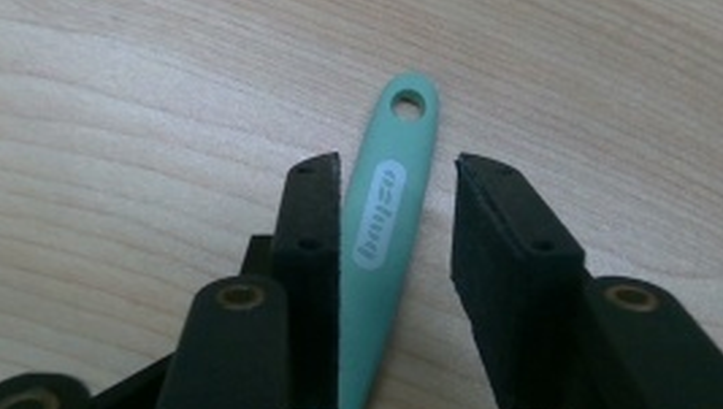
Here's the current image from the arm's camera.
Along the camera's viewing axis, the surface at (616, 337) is 65 mm out.
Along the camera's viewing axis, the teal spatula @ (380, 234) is 132 mm out.
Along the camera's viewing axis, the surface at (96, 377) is 134 mm out.
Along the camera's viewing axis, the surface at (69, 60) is 144 mm out.
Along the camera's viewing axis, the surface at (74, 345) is 135 mm out.
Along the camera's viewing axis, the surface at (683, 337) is 65 mm out.
